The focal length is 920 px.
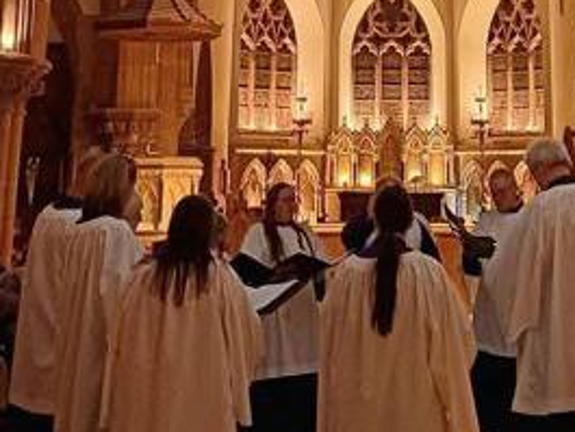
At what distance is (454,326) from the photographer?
2997 mm

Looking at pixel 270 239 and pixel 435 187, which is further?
pixel 435 187

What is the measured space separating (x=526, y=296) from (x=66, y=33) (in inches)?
388

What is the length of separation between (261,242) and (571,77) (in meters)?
10.3

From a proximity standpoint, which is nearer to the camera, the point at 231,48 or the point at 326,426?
the point at 326,426

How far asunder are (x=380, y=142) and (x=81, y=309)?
1434 centimetres

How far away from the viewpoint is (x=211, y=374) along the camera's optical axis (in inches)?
121

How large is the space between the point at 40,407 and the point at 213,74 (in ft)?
38.8

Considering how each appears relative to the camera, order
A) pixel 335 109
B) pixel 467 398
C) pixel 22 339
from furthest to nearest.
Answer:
1. pixel 335 109
2. pixel 22 339
3. pixel 467 398

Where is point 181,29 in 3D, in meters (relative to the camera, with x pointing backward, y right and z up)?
(-7.81, -0.88, 1.57)

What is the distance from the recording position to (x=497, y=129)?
17589mm

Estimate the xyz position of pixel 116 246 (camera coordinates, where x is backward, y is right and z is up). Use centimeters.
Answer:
(-349, -61, -10)

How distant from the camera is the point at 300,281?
4.61m

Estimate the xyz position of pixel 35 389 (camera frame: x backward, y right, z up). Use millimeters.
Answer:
(-3876, -973, -674)

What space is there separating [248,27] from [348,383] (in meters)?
15.2

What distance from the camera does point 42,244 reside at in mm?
3778

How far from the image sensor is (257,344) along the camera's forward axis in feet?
10.7

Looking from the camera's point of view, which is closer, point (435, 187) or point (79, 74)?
point (79, 74)

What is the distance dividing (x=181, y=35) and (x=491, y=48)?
11.4 metres

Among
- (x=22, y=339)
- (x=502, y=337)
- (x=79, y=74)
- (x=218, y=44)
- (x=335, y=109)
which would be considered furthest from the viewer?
(x=335, y=109)

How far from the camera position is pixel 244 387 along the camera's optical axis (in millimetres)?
3145

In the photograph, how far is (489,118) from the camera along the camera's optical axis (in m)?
17.6

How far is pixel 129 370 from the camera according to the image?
3098 millimetres
